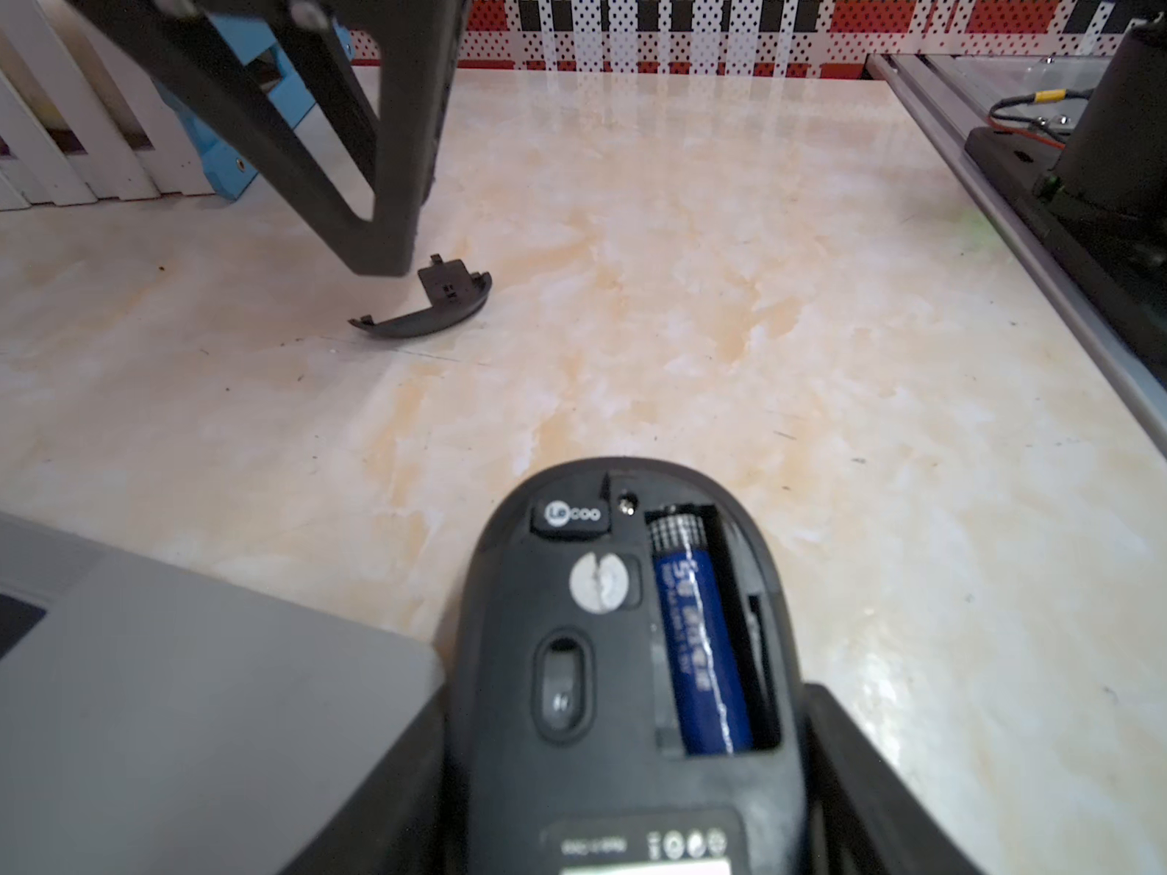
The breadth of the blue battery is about 1 centimetre.
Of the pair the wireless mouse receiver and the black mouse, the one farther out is the wireless mouse receiver.
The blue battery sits 8 centimetres from the camera.
